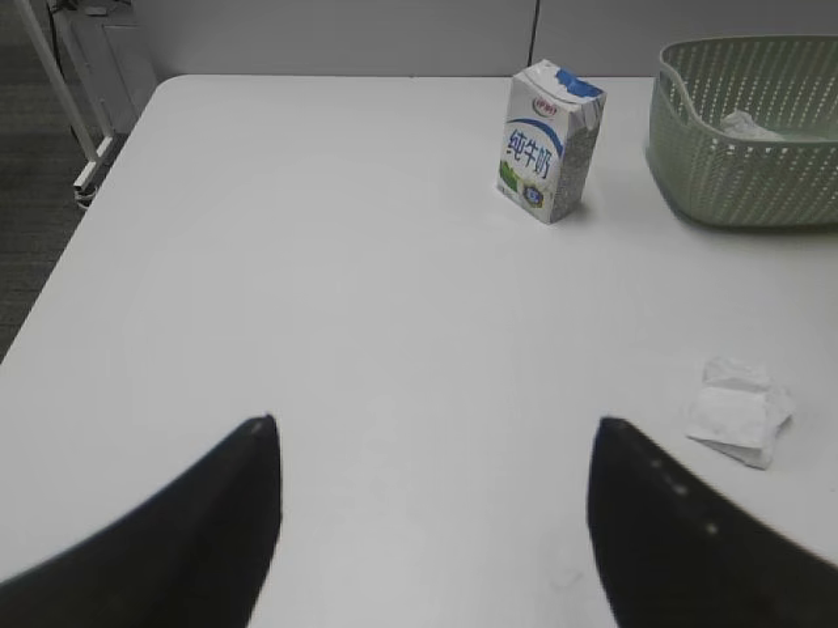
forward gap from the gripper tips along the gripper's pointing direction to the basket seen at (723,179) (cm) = 36.9
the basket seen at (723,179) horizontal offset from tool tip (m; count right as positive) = +0.213
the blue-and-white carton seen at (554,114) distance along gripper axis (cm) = 37.8
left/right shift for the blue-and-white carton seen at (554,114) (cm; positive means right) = +9.0
